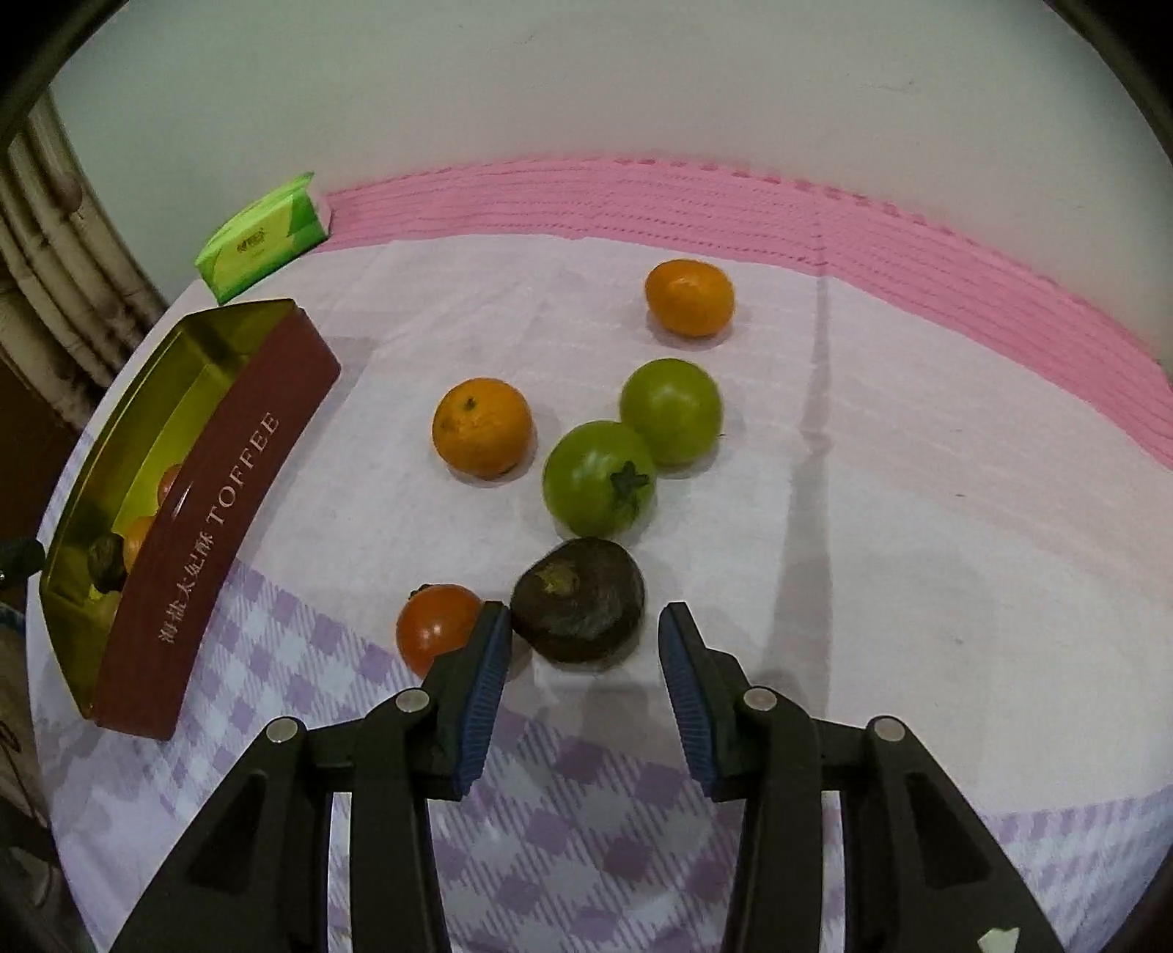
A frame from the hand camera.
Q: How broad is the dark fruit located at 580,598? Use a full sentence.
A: To grasp the dark fruit located at 580,598, the gripper must open about 3.5 centimetres.
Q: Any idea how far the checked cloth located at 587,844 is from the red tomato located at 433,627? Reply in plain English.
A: Straight-line distance, the checked cloth located at 587,844 to the red tomato located at 433,627: 7.9 centimetres.
